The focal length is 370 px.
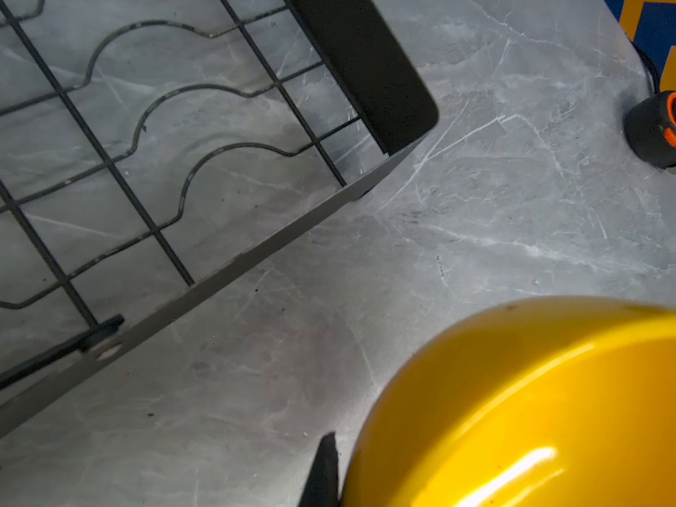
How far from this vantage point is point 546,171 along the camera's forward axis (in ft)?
0.941

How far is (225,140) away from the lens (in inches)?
7.93

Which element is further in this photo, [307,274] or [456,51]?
[456,51]

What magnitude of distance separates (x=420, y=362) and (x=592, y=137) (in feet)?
1.097

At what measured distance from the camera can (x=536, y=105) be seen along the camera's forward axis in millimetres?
299

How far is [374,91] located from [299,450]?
0.175 meters

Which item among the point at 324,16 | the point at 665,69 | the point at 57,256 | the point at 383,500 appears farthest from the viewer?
the point at 665,69

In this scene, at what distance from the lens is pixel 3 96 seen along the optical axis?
171mm

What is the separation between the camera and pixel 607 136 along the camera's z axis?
1.056ft

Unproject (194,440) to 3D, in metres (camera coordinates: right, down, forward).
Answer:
(-0.066, 0.081, 0.175)

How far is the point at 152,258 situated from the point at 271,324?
2.55 inches

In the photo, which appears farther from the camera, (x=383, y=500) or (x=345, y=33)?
(x=345, y=33)

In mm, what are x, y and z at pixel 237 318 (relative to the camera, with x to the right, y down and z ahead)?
(-51, 31, 191)

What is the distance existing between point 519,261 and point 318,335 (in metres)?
0.156

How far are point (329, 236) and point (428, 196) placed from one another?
0.077 meters

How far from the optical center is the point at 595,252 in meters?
0.286

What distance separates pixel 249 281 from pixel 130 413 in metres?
0.075

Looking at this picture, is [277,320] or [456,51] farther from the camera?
[456,51]

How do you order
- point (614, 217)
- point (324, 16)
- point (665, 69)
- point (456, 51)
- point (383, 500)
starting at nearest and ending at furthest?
point (383, 500) < point (324, 16) < point (456, 51) < point (614, 217) < point (665, 69)

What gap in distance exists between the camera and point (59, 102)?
0.584 feet

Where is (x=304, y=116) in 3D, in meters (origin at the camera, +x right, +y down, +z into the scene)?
(-0.020, -0.077, 0.221)

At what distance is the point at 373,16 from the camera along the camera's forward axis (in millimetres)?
165

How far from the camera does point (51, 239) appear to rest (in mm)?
168
